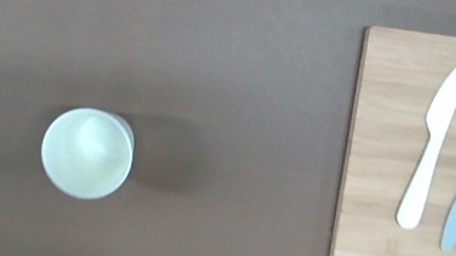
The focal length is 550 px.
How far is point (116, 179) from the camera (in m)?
0.467
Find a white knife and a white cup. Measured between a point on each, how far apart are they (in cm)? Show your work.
White knife: at (439, 117), depth ≈ 52.7 cm
White cup: at (87, 145), depth ≈ 47.1 cm
Difference in the image plane ≈ 32.4 cm
Depth difference = 52.7 − 47.1 = 5.6 cm
Total distance = √(difference in the image plane² + depth difference²) = √(32.4² + 5.6²) = 32.9 cm
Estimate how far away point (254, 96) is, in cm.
53.9
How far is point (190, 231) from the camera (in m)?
0.552
